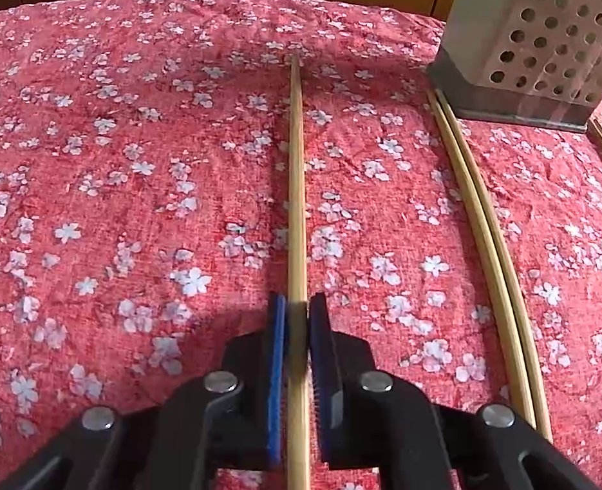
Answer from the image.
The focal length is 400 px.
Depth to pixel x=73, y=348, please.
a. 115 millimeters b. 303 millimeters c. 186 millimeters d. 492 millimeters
a
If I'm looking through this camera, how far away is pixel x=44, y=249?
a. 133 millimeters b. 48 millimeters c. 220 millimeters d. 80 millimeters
a
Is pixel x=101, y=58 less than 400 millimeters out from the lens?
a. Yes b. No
a
